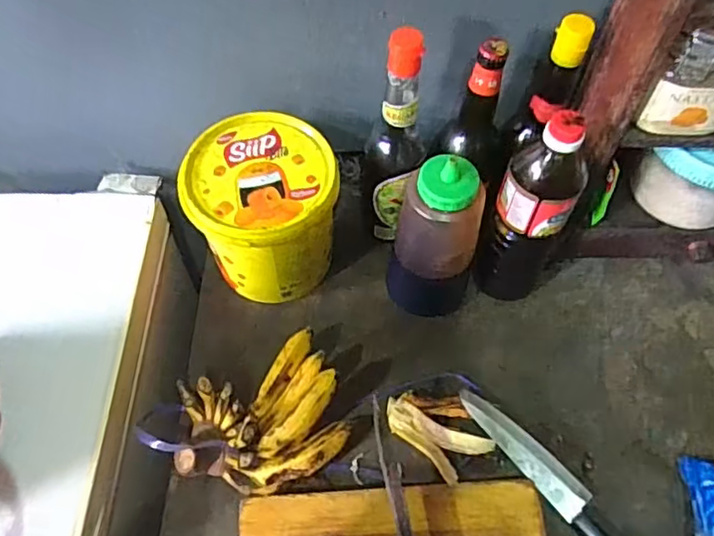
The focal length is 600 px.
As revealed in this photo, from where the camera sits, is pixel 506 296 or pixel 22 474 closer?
pixel 22 474

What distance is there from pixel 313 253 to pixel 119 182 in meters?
0.293

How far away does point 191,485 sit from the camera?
0.618 metres

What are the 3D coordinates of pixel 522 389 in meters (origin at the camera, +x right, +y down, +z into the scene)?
(0.188, 0.139, 0.678)

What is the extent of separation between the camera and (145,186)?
30.13 inches

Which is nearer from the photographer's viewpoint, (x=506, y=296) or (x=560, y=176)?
(x=560, y=176)

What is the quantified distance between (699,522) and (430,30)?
56.3 centimetres

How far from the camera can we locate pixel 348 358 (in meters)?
0.708

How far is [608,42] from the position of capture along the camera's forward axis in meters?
0.573

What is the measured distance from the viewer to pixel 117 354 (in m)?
0.638

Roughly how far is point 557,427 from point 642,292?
0.229m

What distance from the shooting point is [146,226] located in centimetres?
72.6

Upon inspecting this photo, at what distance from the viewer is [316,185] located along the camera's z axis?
24.91 inches

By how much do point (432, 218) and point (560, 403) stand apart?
0.266 metres

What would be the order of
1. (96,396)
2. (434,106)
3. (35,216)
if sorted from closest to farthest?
(96,396)
(434,106)
(35,216)

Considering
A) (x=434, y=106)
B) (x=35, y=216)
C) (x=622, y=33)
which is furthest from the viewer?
(x=35, y=216)

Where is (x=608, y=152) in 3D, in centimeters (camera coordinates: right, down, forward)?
(24.3, -11.1, 57.6)

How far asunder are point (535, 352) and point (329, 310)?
9.85 inches

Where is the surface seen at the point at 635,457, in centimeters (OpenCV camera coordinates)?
(29.9, 20.3, 63.9)

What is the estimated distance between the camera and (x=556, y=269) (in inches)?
30.06

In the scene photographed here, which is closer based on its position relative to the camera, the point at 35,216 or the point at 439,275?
the point at 439,275

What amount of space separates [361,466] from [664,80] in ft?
1.532

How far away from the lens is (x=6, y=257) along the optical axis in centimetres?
72.6
